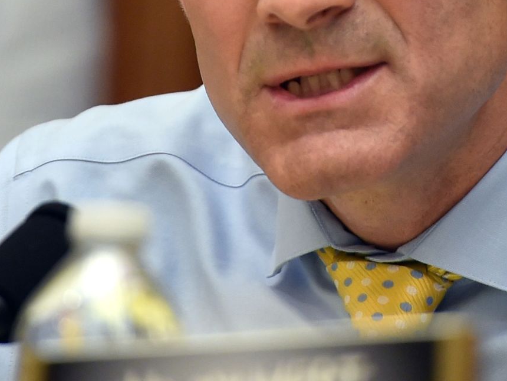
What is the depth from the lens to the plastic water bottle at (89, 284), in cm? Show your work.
Opposite edges: (16, 328), (181, 328)
Real size across the line of sight ≈ 6.1 cm
Size in the image = 181 - 16 = 165 px
Focal length ≈ 7850 px
Depth = focal length * real size / size in the image = 7850 * 6.1 / 165 = 290.2 cm
